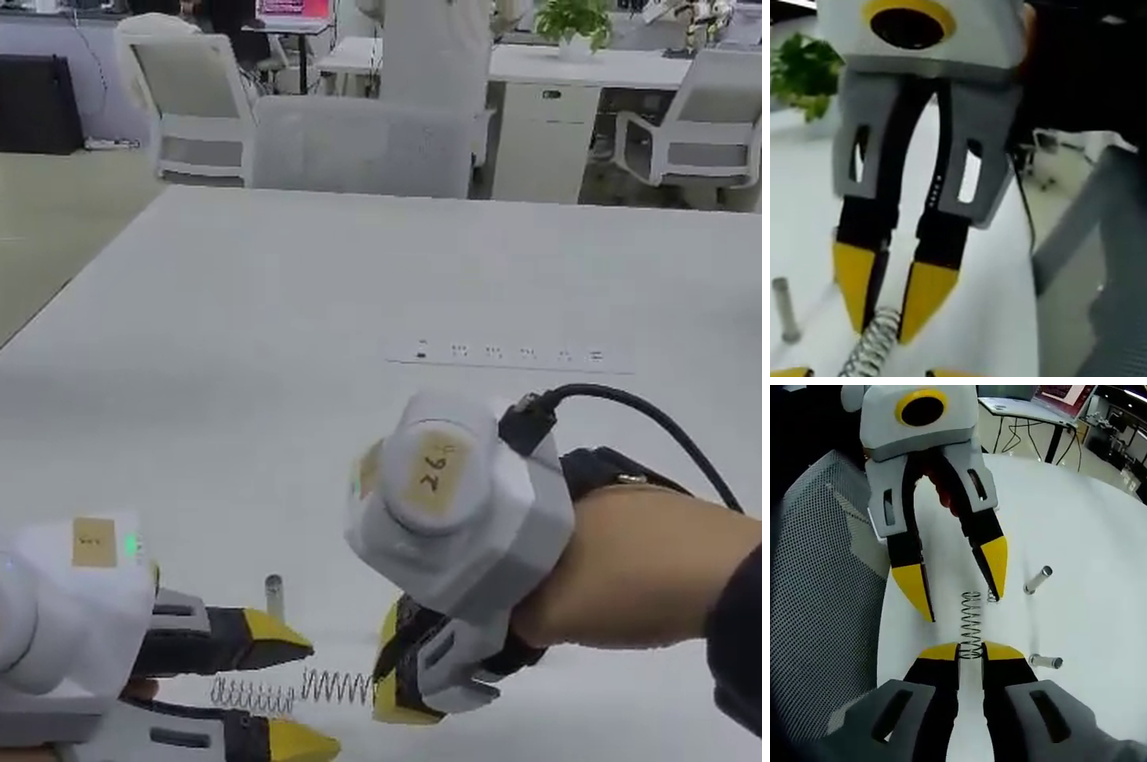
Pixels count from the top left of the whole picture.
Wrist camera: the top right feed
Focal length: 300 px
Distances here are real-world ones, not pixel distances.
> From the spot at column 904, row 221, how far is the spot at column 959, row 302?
Just about 16.1cm.
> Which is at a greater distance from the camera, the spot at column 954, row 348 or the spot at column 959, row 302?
Looks like the spot at column 959, row 302.
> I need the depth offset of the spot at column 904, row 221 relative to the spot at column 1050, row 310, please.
It's 11.0cm farther away.
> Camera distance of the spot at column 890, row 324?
Estimated at 13.3cm.
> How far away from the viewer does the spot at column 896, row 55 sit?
Around 10.9cm.
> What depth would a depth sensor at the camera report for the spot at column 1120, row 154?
It's about 28.4cm away.
